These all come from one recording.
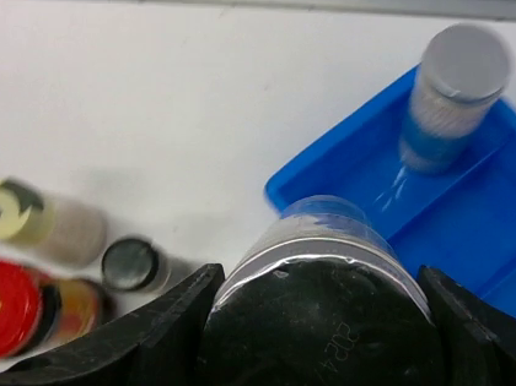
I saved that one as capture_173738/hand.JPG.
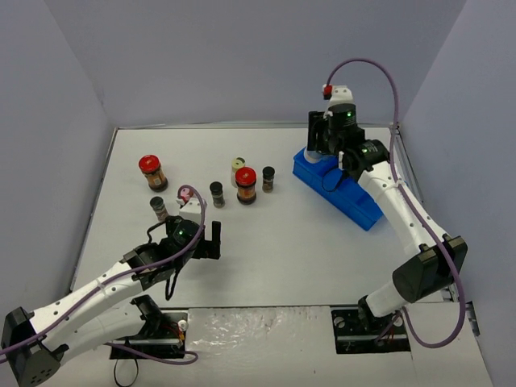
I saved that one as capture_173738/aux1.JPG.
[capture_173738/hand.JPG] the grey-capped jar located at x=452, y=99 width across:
0.055 m
